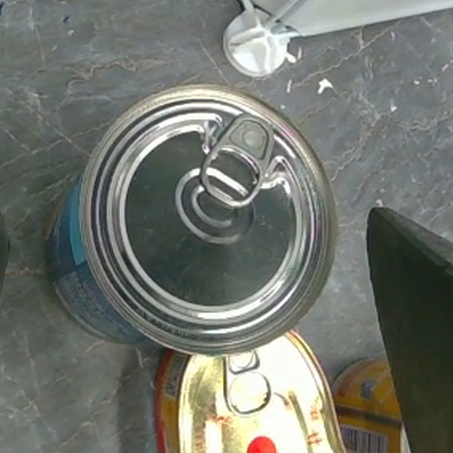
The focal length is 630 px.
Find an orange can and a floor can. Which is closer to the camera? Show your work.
Orange can: at (366, 402), depth ≈ 27.6 cm
Floor can: at (192, 240), depth ≈ 19.5 cm
Depths: 19.5 < 27.6
Closer: floor can
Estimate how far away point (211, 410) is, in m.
0.25
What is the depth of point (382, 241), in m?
0.13
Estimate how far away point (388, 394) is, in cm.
26.6
